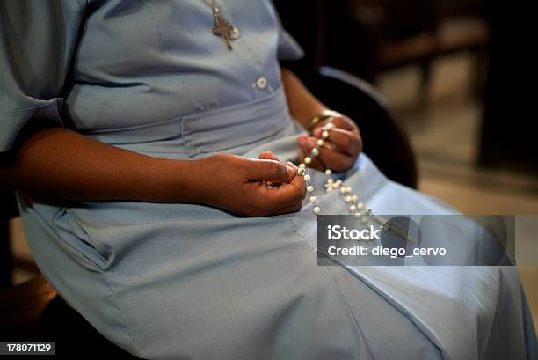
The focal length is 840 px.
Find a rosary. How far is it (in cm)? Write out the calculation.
Position in the image: (344, 192)
Endpoints: (306, 157), (413, 242)
Size in pixels = √((413 - 306)² + (242 - 157)²) = 137 px
Actual size ≈ 17.0 cm
Distance = focal length × actual size / size in pixels = 840 × 17.0 / 137 = 104.2 cm
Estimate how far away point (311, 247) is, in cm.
93.3
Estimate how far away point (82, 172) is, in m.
0.927
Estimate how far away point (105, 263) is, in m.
0.931
